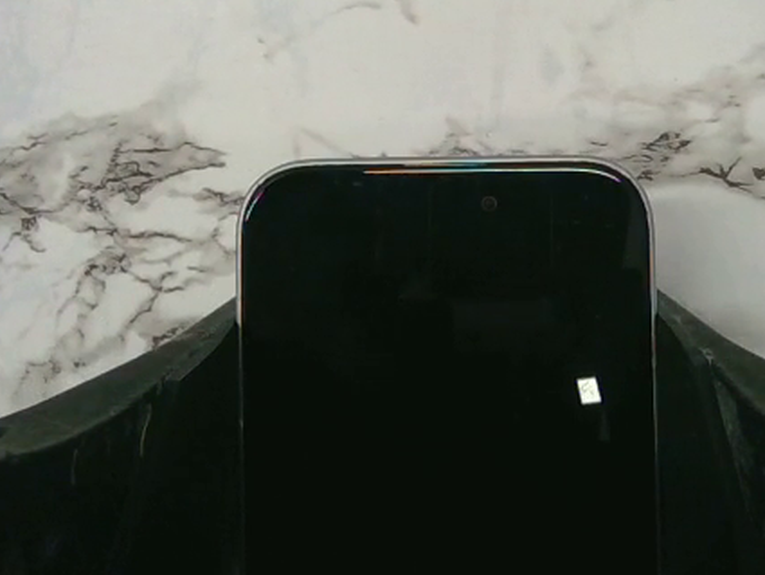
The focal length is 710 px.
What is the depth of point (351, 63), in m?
0.192
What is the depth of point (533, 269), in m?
0.117
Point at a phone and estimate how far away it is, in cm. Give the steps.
Location: (447, 316)
Endpoints: (243, 403), (653, 398)
Size in pixels = sqrt((653 - 243)**2 + (403 - 398)**2) = 410 px
Real size ~ 7.0 cm
Depth = focal length * real size / size in pixels = 710 * 7.0 / 410 = 12.1 cm
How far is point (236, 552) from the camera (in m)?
0.119
